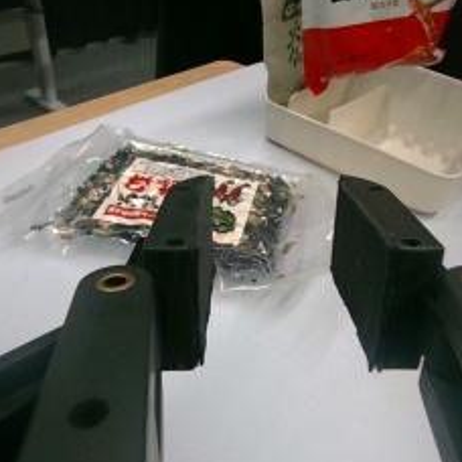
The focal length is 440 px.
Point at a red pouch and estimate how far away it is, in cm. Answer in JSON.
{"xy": [373, 29], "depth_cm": 40.9}
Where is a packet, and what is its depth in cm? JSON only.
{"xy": [90, 197], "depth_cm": 36.6}
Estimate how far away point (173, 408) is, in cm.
24.9
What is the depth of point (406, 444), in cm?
25.2
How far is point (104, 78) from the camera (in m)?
2.179
